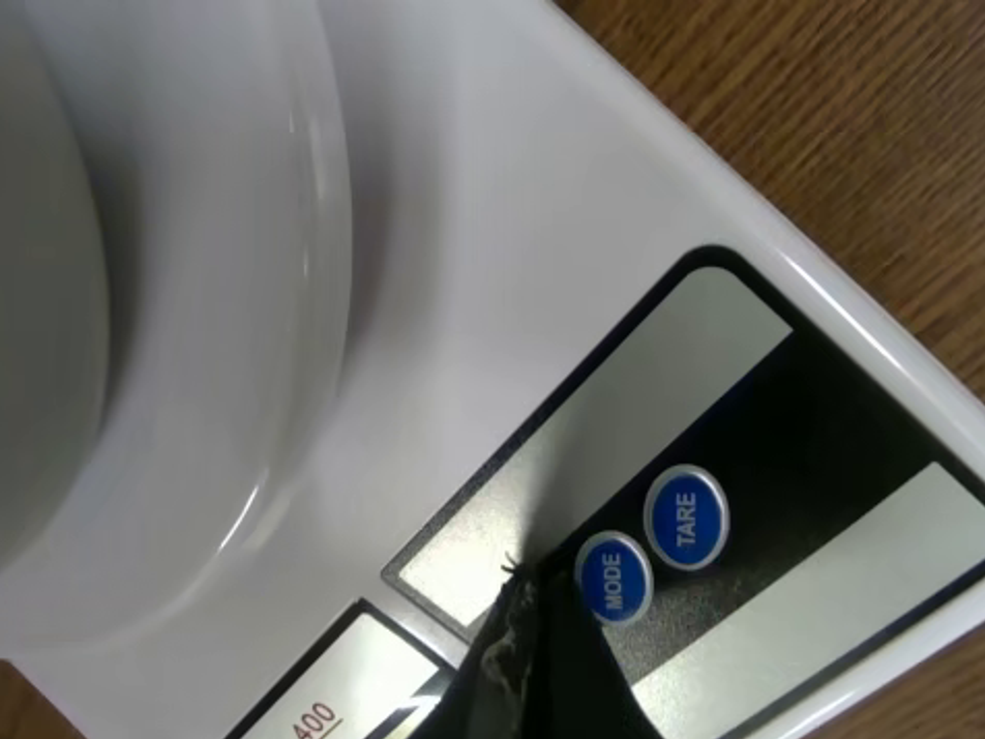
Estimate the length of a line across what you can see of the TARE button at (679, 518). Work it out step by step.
True size ≈ 1.1 cm
Opposite edges: (644, 518), (727, 518)
Size in pixels = 727 − 644 = 83 px
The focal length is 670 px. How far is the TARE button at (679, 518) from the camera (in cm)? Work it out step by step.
Distance = focal length × true size / size in pixels = 670 × 1.1 / 83 = 8.9 cm
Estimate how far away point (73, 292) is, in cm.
6.9
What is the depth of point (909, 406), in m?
0.078
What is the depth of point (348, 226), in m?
0.078
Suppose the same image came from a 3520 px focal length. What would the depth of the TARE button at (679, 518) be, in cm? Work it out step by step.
Distance = focal length × true size / size in pixels = 3520 × 1.1 / 83 = 46.7 cm
